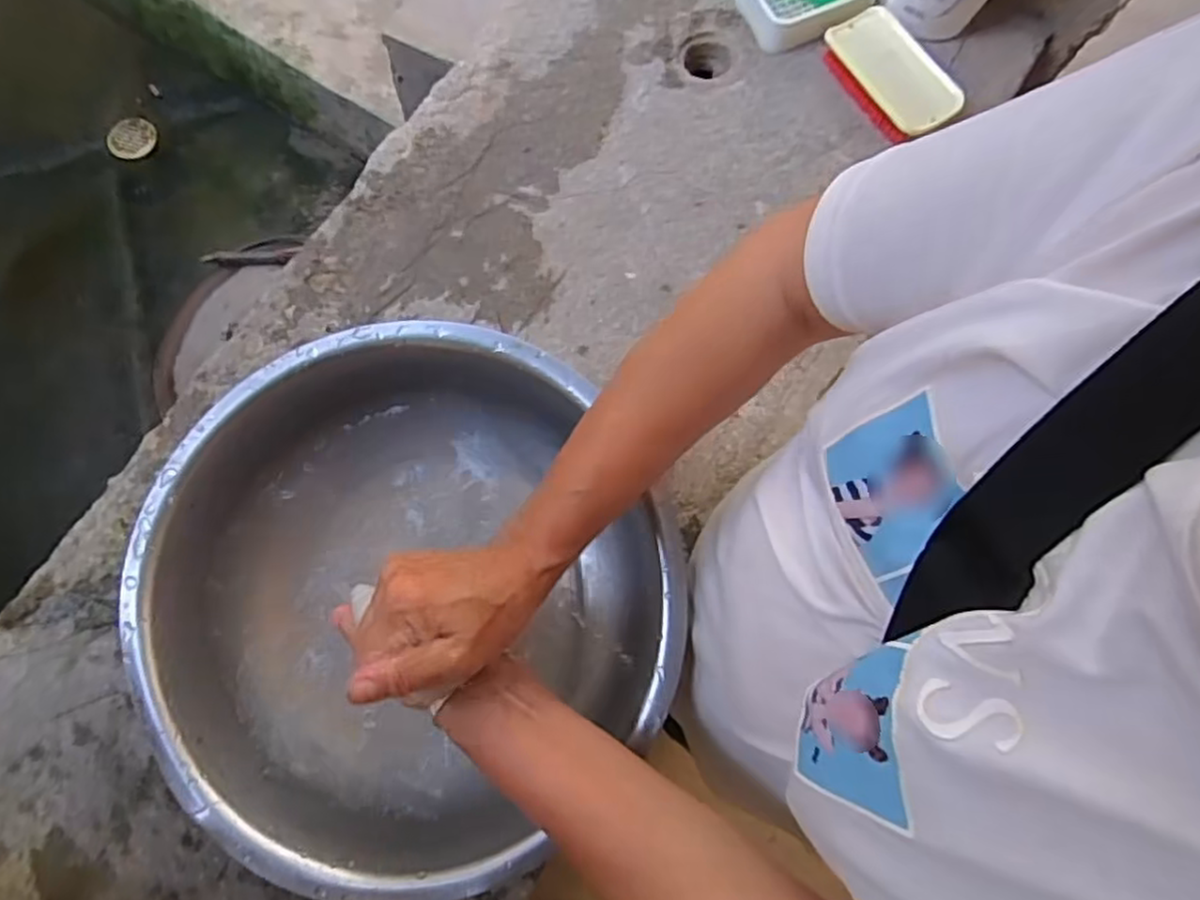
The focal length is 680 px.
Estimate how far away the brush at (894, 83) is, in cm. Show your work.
Edge pixels: (844, 21), (939, 129)
True span across the line of sight ≈ 13.4 cm
Span in the image = √((939 - 844)² + (129 - 21)²) = 144 px
Distance = focal length × true span / span in the image = 680 × 13.4 / 144 = 63.3 cm
